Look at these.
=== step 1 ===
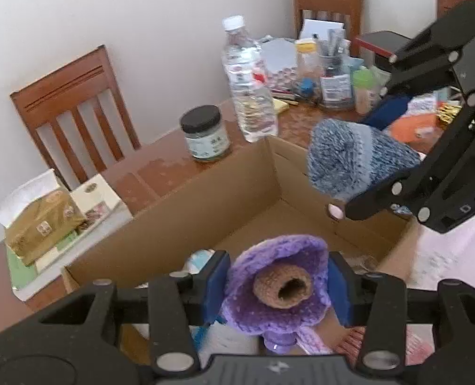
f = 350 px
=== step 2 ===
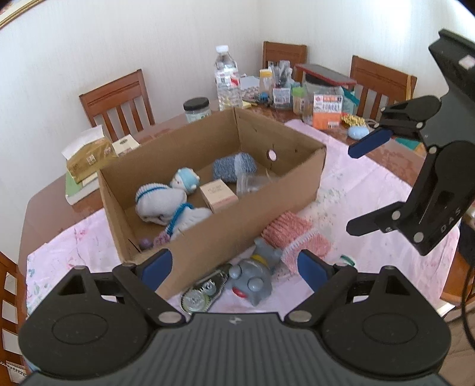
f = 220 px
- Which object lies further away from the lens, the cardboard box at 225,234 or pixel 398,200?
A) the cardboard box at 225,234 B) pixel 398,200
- B
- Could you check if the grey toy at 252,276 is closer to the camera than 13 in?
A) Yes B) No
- A
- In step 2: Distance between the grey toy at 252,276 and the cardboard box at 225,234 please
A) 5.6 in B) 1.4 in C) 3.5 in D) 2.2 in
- D
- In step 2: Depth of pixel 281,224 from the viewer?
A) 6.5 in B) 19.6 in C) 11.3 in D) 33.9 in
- C
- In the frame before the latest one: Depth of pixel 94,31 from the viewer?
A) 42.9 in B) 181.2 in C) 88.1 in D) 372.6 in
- A
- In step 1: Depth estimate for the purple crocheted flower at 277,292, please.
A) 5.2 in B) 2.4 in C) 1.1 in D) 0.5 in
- A
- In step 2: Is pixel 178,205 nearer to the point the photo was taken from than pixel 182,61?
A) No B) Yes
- B
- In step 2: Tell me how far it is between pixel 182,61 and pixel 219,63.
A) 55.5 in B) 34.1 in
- B
